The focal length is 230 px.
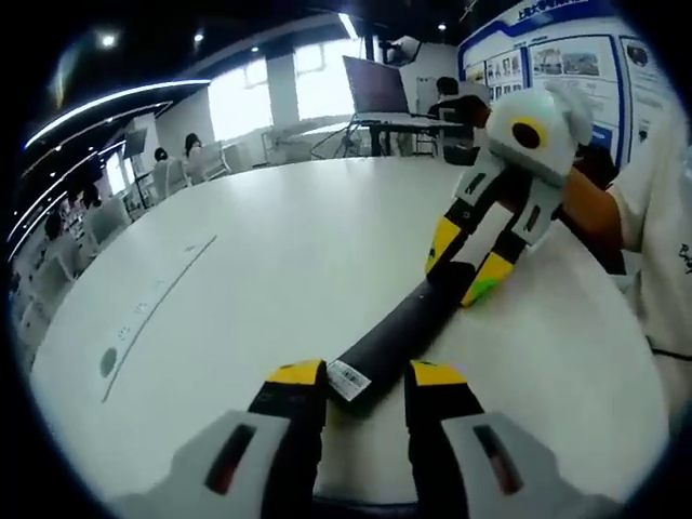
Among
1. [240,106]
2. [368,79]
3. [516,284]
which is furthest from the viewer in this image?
[240,106]

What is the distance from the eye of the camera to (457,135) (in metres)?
1.713

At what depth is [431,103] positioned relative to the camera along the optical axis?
6.667 ft

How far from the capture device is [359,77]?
57.0 cm

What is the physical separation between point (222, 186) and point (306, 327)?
2.031 ft

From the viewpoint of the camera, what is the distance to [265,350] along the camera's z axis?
0.483 feet

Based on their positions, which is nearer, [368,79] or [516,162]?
[516,162]

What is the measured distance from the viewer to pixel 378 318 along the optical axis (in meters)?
0.167

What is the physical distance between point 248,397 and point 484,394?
151mm

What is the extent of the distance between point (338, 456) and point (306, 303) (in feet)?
0.403

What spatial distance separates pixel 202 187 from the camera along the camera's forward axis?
2.035 feet

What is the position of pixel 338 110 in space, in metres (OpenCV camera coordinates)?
(-0.419, -2.864, 3.599)

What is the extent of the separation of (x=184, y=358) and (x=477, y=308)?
24.7 cm

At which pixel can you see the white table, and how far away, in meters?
(249, 270), 0.224 meters

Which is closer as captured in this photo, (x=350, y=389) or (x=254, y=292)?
(x=350, y=389)

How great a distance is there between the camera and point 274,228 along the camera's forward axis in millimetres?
298

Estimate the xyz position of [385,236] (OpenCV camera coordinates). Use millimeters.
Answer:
(28, -30, 259)

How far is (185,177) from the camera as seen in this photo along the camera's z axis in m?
2.000
